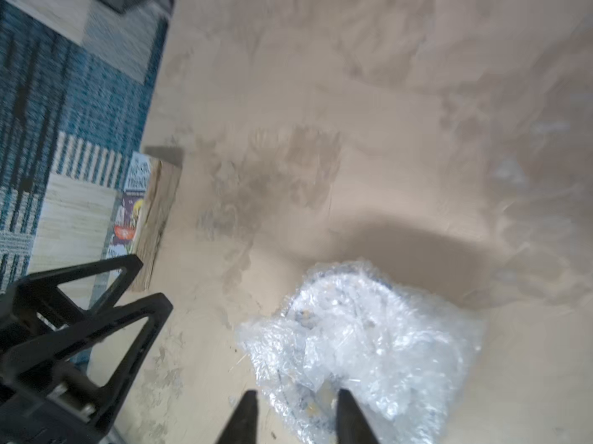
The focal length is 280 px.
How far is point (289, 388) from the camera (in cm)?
22.5
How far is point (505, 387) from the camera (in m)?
0.198
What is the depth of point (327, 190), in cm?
29.7
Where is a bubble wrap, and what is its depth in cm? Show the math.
Location: (370, 336)
Edges: (252, 320), (447, 414)
Size in pixels = √((447 - 252)² + (414 - 320)²) = 216 px
True size ≈ 15.8 cm
Depth = focal length · true size / size in pixels = 280 · 15.8 / 216 = 20.5 cm
